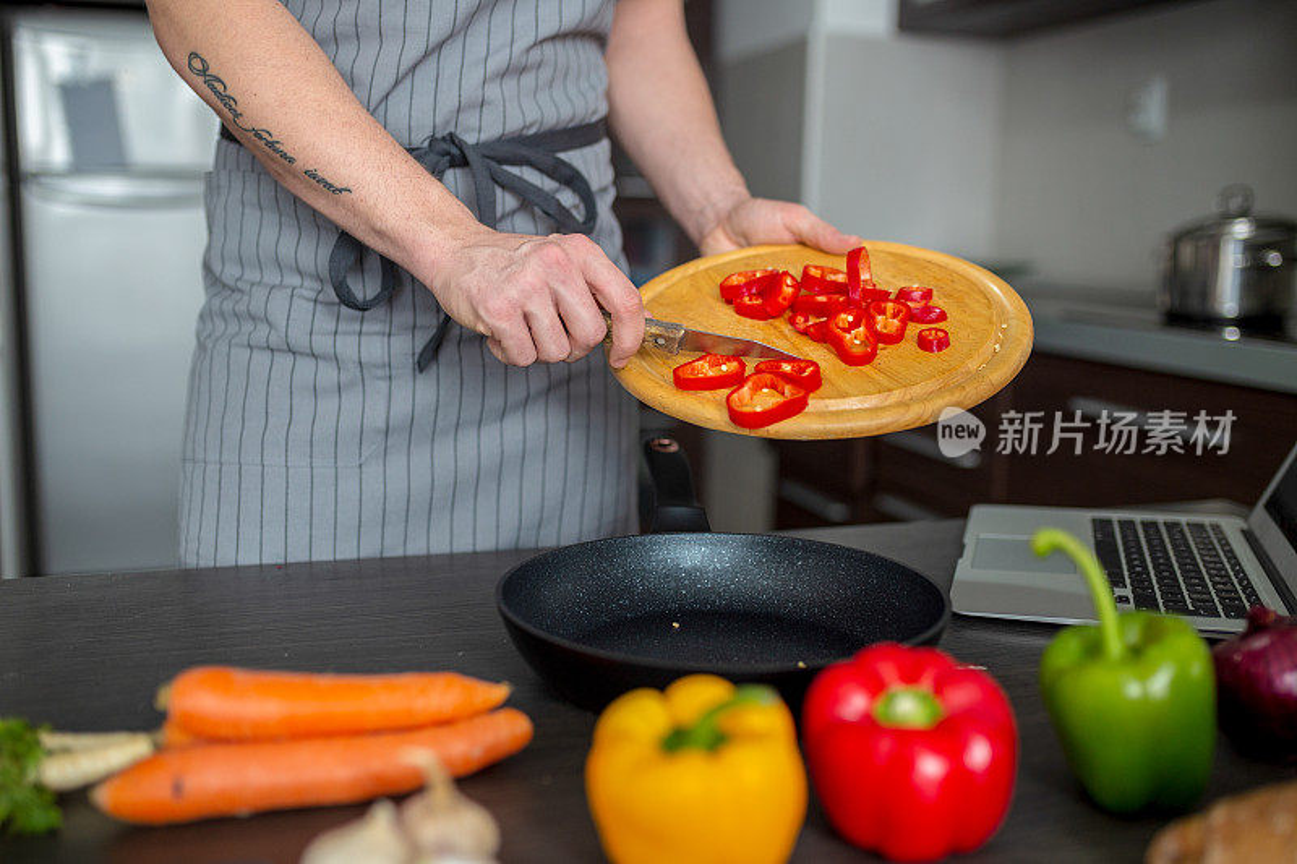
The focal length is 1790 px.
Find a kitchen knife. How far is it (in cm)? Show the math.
Location: (697, 341)
Edges: (603, 320), (800, 359)
Apparent size = √((800 - 603)² + (359 - 320)²) = 201 px
Physical size ≈ 13.8 cm
Distance = focal length × physical size / apparent size = 1790 × 13.8 / 201 = 122.9 cm
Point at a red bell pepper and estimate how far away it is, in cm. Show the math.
Location: (910, 751)
Edges: (822, 671), (994, 830)
Apparent size = √((994 - 822)² + (830 - 671)²) = 234 px
Physical size ≈ 9.9 cm
Distance = focal length × physical size / apparent size = 1790 × 9.9 / 234 = 75.7 cm
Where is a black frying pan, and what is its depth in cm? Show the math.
Location: (704, 603)
Edges: (500, 607), (947, 600)
Apparent size = √((947 - 500)² + (607 - 600)²) = 447 px
Physical size ≈ 25.0 cm
Distance = focal length × physical size / apparent size = 1790 × 25.0 / 447 = 100.1 cm
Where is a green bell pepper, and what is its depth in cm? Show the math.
Location: (1129, 697)
Edges: (1064, 532), (1171, 808)
Apparent size = √((1171 - 1064)² + (808 - 532)²) = 296 px
Physical size ≈ 13.0 cm
Distance = focal length × physical size / apparent size = 1790 × 13.0 / 296 = 78.6 cm
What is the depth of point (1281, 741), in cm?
84.8
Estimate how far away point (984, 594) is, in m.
1.07
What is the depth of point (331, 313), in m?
1.32
